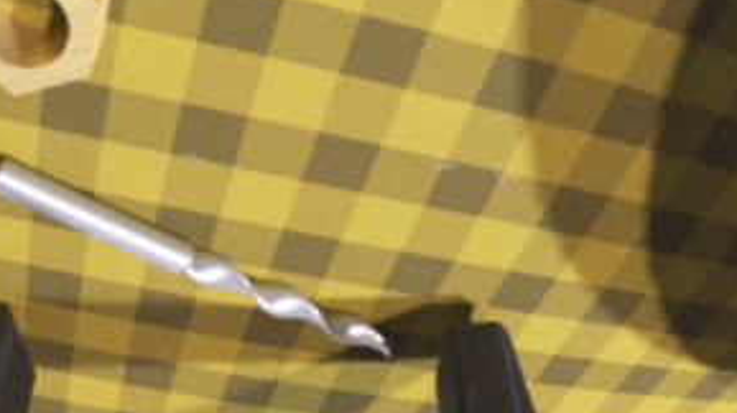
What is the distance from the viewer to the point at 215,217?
0.112 meters

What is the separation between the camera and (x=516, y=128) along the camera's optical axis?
10.5cm

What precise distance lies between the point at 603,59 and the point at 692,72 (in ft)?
0.043

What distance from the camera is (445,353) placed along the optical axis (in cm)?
12.2

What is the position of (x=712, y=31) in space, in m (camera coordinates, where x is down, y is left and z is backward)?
(-0.021, -0.044, -0.098)

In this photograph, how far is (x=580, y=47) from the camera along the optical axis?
9.8 cm

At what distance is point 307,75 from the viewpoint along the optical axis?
9.8 cm

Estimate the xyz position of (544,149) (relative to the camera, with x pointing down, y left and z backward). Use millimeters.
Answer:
(-7, -23, -108)

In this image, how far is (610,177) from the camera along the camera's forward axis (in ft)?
0.369

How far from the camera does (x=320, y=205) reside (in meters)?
0.112

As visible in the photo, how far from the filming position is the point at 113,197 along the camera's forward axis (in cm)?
10.8

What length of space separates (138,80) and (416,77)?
0.033 metres

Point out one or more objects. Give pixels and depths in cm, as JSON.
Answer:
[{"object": "nut", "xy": [14, 39], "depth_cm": 8.6}]
